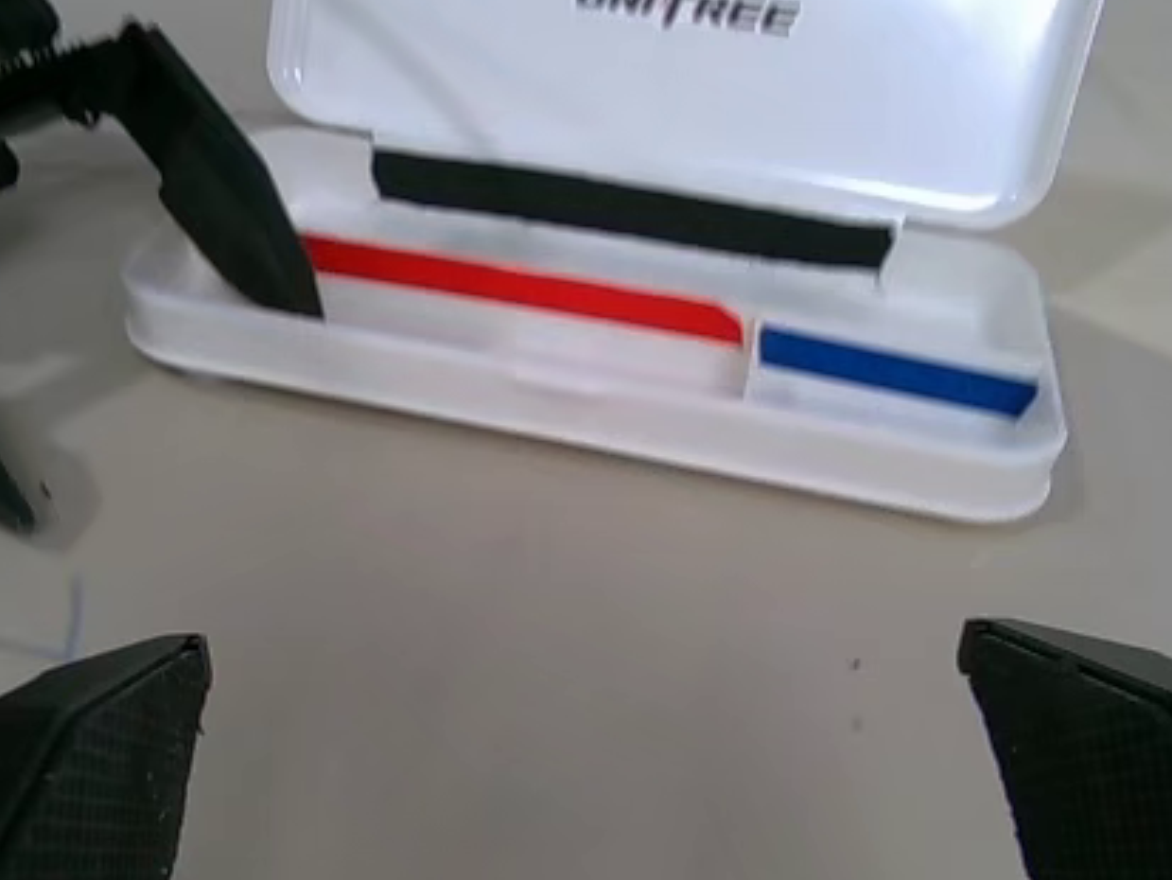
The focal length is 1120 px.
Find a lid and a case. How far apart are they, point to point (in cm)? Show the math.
Lid: at (810, 49), depth ≈ 25.8 cm
Case: at (747, 69), depth ≈ 26.2 cm
Offset in the image plane ≈ 1.4 cm
Depth offset = 26.2 - 25.8 = 0.4 cm
Total distance = √(offset in the image plane² + depth offset²) = √(1.4² + 0.4²) = 1.5 cm
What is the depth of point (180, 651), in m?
0.098
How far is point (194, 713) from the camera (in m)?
0.102
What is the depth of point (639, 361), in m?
0.266
